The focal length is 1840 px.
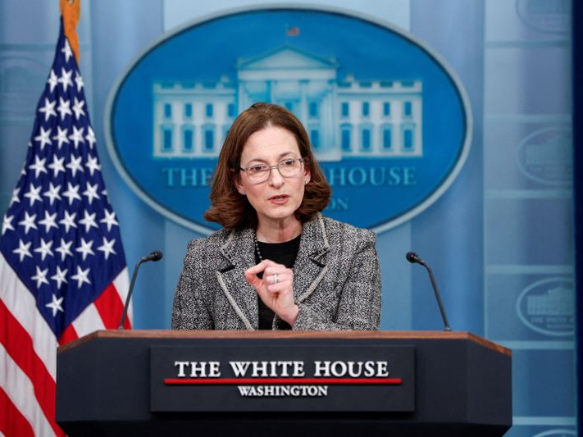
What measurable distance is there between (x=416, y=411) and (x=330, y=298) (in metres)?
1.23

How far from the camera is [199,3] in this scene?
28.5ft

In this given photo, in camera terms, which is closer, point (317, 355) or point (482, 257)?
point (317, 355)

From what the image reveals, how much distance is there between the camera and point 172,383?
3.75 meters

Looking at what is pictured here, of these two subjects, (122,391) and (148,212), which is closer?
(122,391)

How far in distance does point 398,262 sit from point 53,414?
182cm

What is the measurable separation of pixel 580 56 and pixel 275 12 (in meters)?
1.44

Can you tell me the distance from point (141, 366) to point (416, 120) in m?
4.89

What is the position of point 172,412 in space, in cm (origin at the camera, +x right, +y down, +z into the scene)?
(-24, 40, 375)

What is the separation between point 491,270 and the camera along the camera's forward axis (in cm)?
851

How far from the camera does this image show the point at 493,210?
8.54 metres

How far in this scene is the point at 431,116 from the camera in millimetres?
8521

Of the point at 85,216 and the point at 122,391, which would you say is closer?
the point at 122,391

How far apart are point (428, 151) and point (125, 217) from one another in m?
1.45

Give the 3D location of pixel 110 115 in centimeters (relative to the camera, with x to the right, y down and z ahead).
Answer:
(-84, -48, 851)

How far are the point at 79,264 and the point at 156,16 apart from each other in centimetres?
143

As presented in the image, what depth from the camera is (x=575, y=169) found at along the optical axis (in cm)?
824

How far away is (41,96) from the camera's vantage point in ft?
26.7

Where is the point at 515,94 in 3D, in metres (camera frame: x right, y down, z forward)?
(1.05, -0.58, 8.60)

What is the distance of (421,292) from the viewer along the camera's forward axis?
853 cm

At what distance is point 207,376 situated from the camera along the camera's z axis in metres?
3.75
